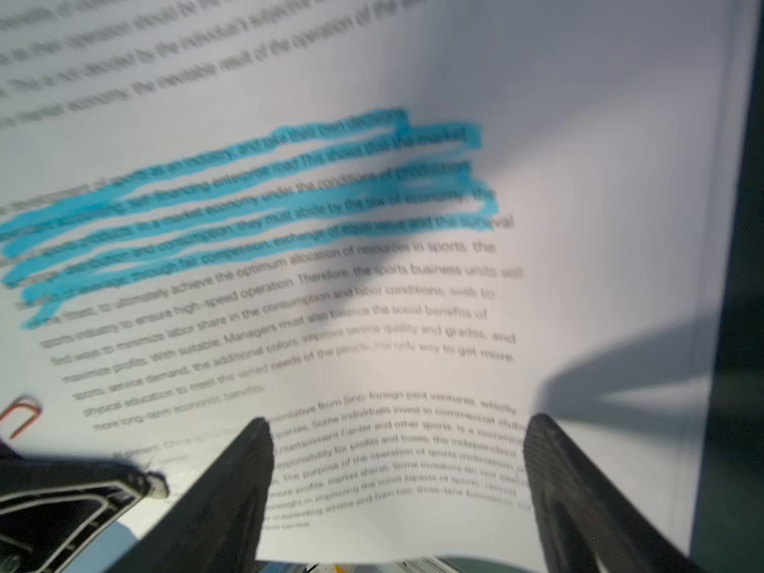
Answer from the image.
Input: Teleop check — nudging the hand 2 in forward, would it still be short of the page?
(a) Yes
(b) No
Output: (b)
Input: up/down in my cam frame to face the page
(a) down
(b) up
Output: (b)
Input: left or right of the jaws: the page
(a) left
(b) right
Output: (a)
